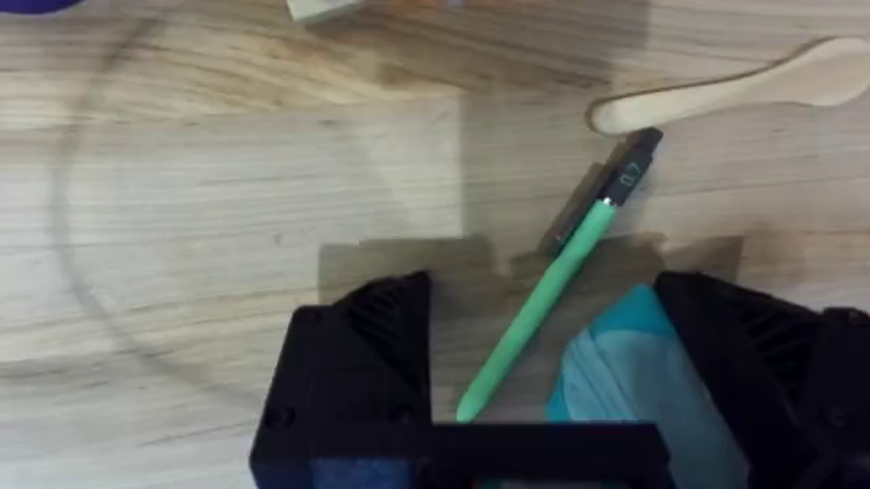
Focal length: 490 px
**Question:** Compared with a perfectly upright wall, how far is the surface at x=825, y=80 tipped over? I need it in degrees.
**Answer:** approx. 88°

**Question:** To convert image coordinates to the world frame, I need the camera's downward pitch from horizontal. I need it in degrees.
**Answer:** approx. 75°

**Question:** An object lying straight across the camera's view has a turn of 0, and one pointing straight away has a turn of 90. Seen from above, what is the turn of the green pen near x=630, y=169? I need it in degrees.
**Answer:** approx. 59°

